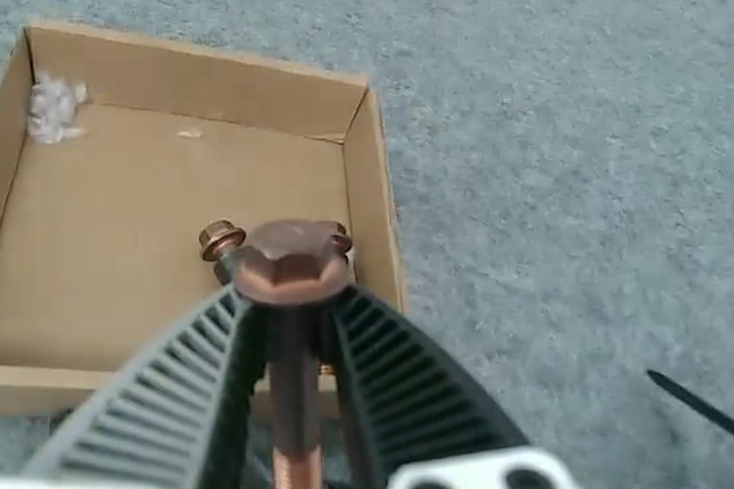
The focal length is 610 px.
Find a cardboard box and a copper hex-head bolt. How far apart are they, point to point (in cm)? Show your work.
Cardboard box: at (68, 260), depth ≈ 24.3 cm
Copper hex-head bolt: at (222, 236), depth ≈ 25.1 cm
Gap across the image ≈ 6.0 cm
Depth gap = 25.1 − 24.3 = 0.8 cm
Total distance = √(gap across the image² + depth gap²) = √(6.0² + 0.8²) = 6.1 cm
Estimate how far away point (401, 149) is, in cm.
33.6
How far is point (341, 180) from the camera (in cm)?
30.9
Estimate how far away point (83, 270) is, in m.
0.243
